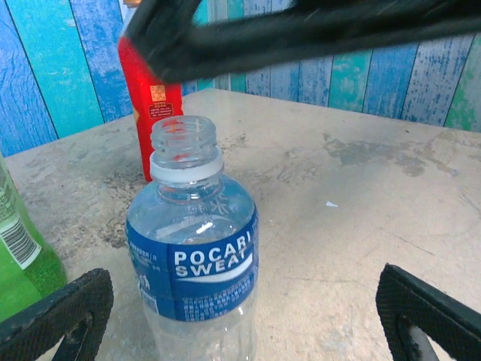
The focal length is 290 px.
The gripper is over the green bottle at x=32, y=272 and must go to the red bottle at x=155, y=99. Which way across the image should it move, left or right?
Right
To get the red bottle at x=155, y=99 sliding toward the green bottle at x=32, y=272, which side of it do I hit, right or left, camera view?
Right
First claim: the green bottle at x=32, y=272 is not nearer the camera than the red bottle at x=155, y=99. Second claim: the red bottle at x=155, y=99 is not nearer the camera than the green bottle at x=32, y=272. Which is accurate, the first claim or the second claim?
The second claim
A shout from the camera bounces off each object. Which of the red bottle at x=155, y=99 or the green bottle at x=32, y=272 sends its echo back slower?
The red bottle
